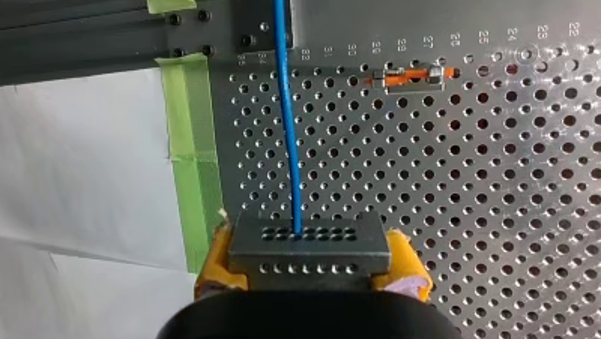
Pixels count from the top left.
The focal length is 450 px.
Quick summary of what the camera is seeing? A gripper is over a perforated metal plate with numbers along its edge, with a blue cable running up from the gripper, a small orange and silver part on the plate, and green tape and white sheets to the left.
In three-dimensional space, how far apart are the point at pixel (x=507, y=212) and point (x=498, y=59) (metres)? 0.120 m
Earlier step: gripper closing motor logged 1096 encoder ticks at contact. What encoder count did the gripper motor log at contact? It logged 1096 encoder ticks at contact.
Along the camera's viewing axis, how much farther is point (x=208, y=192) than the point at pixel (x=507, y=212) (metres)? 0.082 m
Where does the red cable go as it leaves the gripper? The cable is blue, not red, and it runs up to the top edge of the picture.
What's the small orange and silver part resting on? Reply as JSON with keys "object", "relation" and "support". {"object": "small orange and silver part", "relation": "on", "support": "perforated metal plate"}
